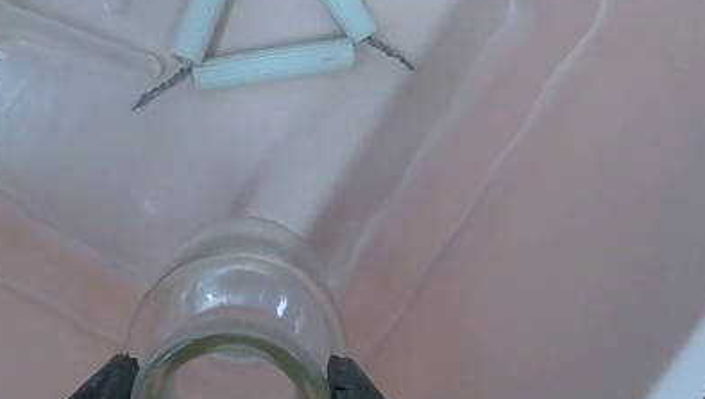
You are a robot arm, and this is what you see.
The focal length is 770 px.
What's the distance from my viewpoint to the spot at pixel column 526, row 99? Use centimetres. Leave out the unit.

25.5

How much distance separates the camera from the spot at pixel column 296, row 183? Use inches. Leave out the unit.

10.8

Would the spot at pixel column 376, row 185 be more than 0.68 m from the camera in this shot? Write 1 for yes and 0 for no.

0

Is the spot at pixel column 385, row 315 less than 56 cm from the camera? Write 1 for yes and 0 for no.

1

